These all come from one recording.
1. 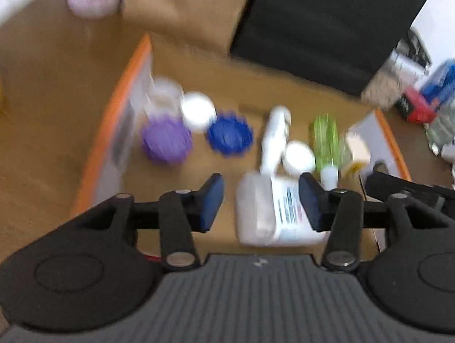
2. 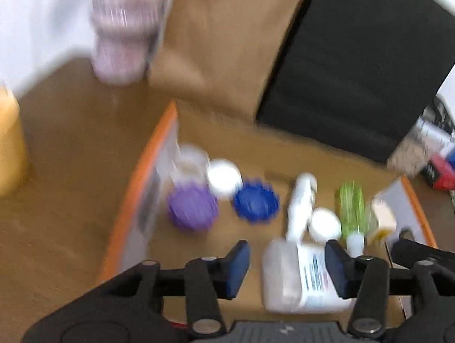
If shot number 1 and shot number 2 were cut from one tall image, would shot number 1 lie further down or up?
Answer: Down
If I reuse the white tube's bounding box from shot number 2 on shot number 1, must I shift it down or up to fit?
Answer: Up
